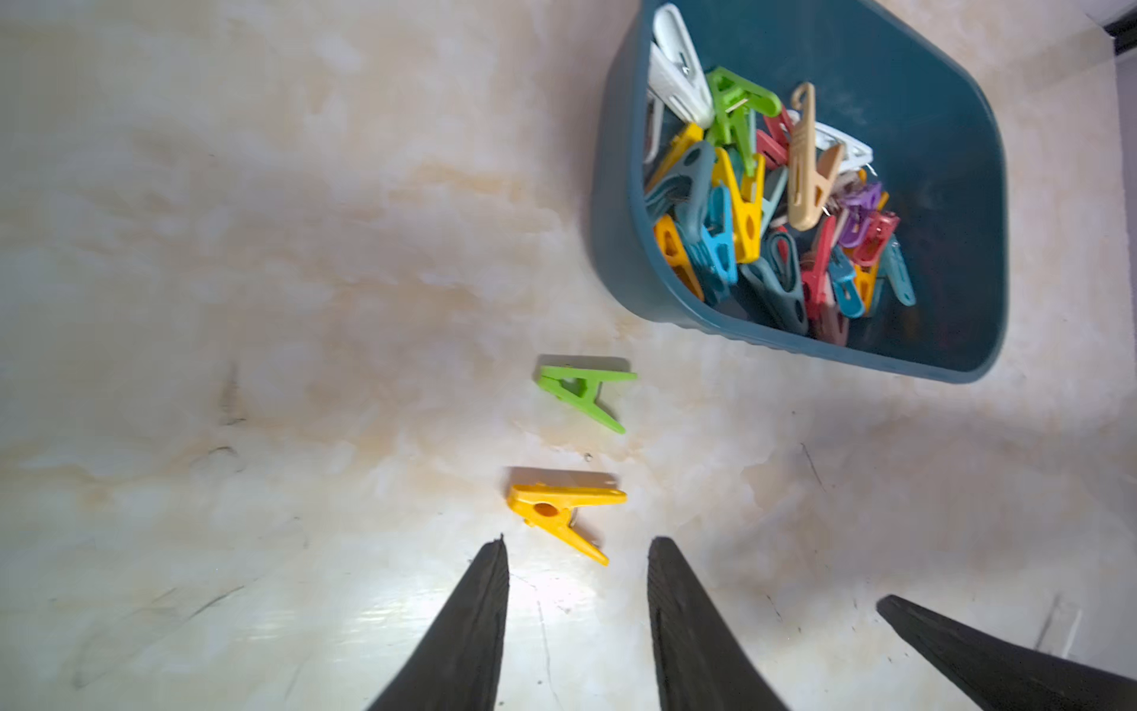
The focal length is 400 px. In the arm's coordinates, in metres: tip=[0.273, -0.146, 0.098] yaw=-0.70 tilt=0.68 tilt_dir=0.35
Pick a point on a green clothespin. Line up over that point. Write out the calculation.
Green clothespin: pixel (584, 387)
Where the gripper would land: (497, 488)
Offset right in the image ≈ 0.038 m
Offset up in the image ≈ 0.041 m
Image right, in the arm's axes = (cos(yaw), sin(yaw)) = (cos(-0.70), sin(-0.70)) = (0.765, -0.644)
Image up, in the arm's axes = (-sin(yaw), cos(yaw)) = (0.644, 0.765)
Move = offset right · image right + offset up · image up = 0.038 · (0.765, -0.644) + 0.041 · (0.644, 0.765) = (0.055, 0.007) m
Target = tip + move = (0.273, -0.146) + (0.055, 0.007) = (0.328, -0.139) m
Distance to move = √(0.055² + 0.007²) = 0.055 m
Lined up before moving (within 0.02 m)? 0.055 ≥ 0.02, so no
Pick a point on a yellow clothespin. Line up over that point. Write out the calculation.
Yellow clothespin: pixel (562, 508)
Where the gripper would land: (497, 488)
Offset right in the image ≈ 0.028 m
Offset up in the image ≈ -0.008 m
Image right, in the arm's axes = (cos(yaw), sin(yaw)) = (cos(-0.70), sin(-0.70)) = (0.765, -0.644)
Image up, in the arm's axes = (-sin(yaw), cos(yaw)) = (0.644, 0.765)
Move = offset right · image right + offset up · image up = 0.028 · (0.765, -0.644) + (-0.008) · (0.644, 0.765) = (0.016, -0.024) m
Target = tip + move = (0.273, -0.146) + (0.016, -0.024) = (0.289, -0.170) m
Distance to move = √(0.016² + (-0.024)²) = 0.029 m
Lined up before moving (within 0.02 m)? 0.029 ≥ 0.02, so no
